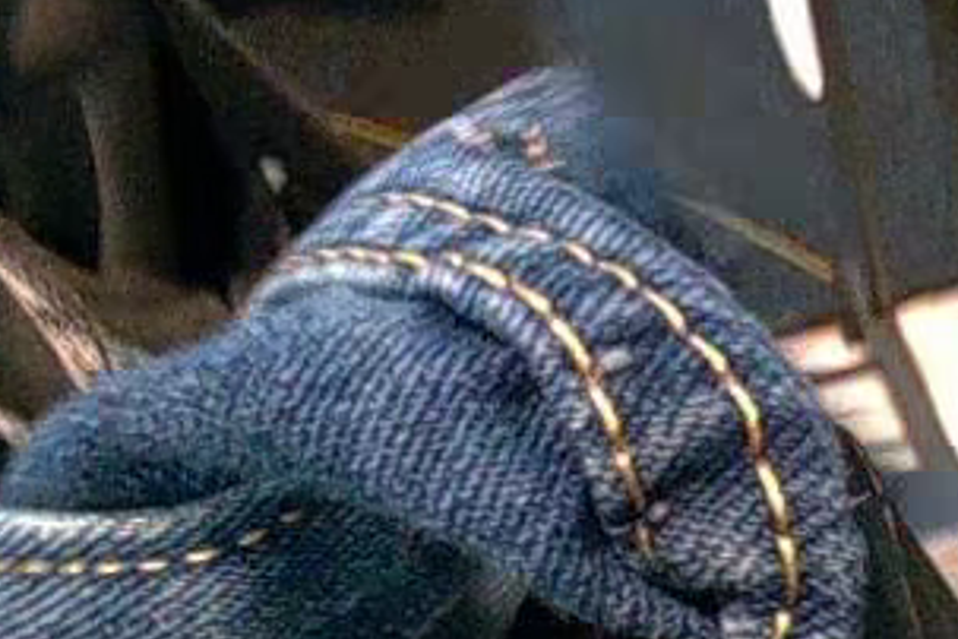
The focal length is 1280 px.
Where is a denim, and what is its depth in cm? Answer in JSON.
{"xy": [488, 365], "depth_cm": 7.4}
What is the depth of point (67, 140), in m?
0.281
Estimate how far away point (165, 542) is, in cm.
8.4
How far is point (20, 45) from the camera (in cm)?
27.0
